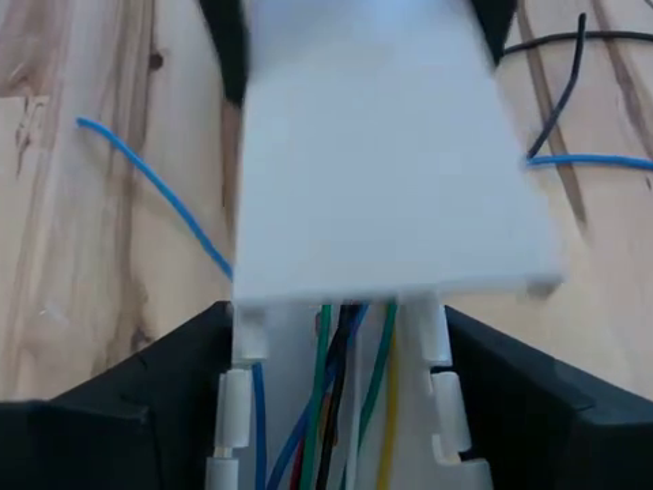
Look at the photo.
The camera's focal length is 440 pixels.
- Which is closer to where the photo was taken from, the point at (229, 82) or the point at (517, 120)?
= point at (229, 82)
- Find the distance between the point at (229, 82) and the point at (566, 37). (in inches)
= 5.9
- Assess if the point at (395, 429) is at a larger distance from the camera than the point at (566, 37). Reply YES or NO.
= NO
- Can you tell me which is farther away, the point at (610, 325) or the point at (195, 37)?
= point at (195, 37)
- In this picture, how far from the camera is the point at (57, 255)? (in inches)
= 5.1
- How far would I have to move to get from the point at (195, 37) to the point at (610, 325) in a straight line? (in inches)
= 6.8
